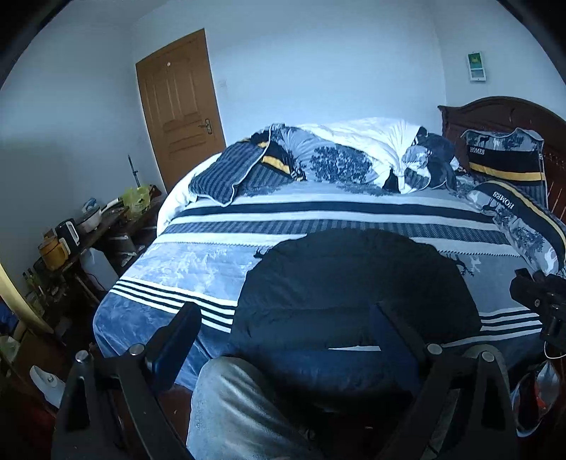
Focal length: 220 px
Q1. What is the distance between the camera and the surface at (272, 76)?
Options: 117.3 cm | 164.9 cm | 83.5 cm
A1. 164.9 cm

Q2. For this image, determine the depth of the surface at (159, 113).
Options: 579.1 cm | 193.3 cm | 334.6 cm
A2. 193.3 cm

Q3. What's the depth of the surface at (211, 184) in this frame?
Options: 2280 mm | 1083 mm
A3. 1083 mm

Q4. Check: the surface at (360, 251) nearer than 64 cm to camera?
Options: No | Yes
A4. Yes

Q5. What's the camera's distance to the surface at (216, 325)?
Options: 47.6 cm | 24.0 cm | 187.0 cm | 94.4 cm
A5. 47.6 cm

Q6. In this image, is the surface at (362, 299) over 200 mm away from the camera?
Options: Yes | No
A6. Yes

